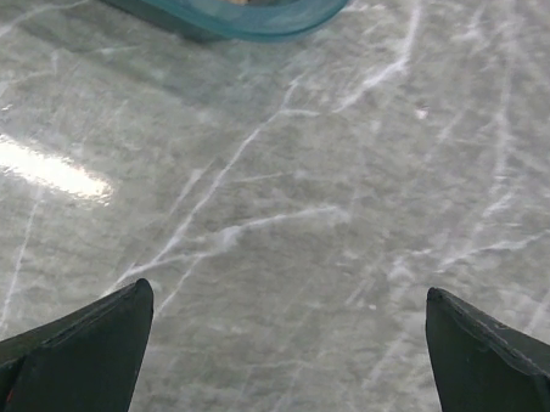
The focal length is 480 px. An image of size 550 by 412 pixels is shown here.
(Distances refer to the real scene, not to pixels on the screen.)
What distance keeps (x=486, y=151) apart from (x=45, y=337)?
1.264 ft

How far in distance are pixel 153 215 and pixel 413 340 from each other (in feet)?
0.702

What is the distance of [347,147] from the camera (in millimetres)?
350

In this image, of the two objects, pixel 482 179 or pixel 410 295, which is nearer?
pixel 410 295

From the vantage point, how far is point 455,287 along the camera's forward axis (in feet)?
1.236

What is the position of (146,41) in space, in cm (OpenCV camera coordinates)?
(-7.8, -10.0, 30.4)

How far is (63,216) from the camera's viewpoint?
27.7 cm

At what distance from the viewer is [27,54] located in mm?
279

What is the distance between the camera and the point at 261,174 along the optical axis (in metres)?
0.324

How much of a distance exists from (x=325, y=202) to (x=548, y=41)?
0.950ft

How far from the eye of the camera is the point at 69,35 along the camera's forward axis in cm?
28.8

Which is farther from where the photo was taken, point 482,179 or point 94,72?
point 482,179

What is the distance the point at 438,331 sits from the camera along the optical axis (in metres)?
0.129

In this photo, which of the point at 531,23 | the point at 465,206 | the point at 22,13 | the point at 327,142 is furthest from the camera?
the point at 531,23

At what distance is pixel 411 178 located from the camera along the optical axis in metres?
0.369

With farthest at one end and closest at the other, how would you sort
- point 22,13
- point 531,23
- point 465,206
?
point 531,23
point 465,206
point 22,13

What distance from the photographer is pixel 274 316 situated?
12.49 inches

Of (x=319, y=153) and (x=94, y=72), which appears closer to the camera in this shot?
(x=94, y=72)

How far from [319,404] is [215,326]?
0.095m

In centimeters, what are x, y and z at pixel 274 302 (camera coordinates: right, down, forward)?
(0.0, 6.5, 31.8)

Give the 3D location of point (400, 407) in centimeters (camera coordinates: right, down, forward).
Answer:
(9.6, 15.4, 34.7)

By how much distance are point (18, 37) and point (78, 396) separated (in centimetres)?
24.2

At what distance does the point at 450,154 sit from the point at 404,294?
12.2cm
